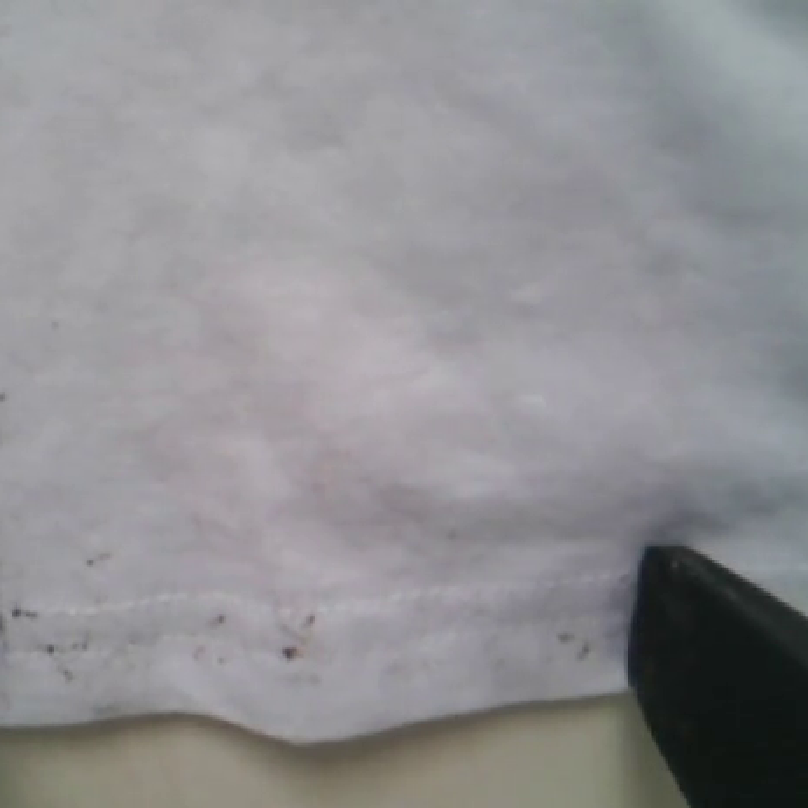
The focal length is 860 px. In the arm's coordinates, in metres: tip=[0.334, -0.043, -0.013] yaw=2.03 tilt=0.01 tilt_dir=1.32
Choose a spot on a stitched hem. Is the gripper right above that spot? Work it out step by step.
Stitched hem: at (292, 612)
Going straight down, the gripper lands at: (300, 598)
Offset right in the picture: about -0.001 m
Offset up in the picture: about -0.003 m
Picture right, in the arm's axes = (cos(yaw), sin(yaw)) = (cos(2.03), sin(2.03)) = (-0.443, 0.896)
Picture up, in the arm's axes = (-sin(yaw), cos(yaw)) = (-0.896, -0.443)
Move = offset right * picture right + offset up * picture up = -0.001 * (-0.443, 0.896) + (-0.003) * (-0.896, -0.443) = (0.003, 0.000) m
New position = tip + move = (0.334, -0.043) + (0.003, 0.000) = (0.337, -0.043) m
Distance to move = sqrt(0.003^2 + 0.000^2) = 0.003 m
Lined up (within 0.02 m)? 0.003 < 0.02, so yes
